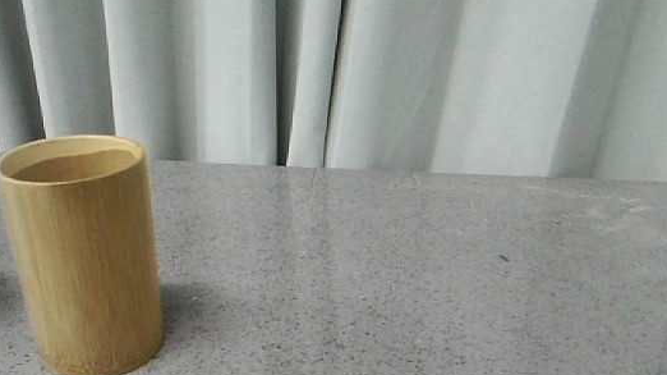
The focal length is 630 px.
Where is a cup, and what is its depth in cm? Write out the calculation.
Pixel: (73, 193)
Edges: (17, 266), (153, 248)
Span in the image = sqrt((153 - 17)^2 + (266 - 248)^2) = 137 px
Actual span ≈ 7.6 cm
Depth = focal length * actual span / span in the image = 630 * 7.6 / 137 = 34.9 cm
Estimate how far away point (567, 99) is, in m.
0.625
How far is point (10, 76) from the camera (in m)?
0.727
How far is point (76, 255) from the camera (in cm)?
33.8
